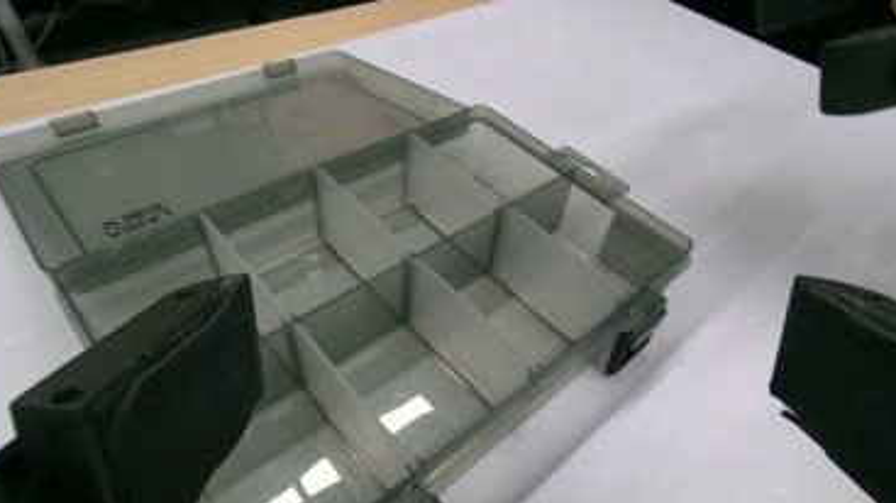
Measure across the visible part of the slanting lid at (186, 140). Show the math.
Physical size: about 21.2 cm
Edges: (11, 208), (374, 68)
Apparent size = sqrt((374 - 11)^2 + (208 - 68)^2) = 389 px
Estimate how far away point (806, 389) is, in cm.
8.3
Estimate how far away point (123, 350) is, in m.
0.064
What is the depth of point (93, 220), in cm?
22.9
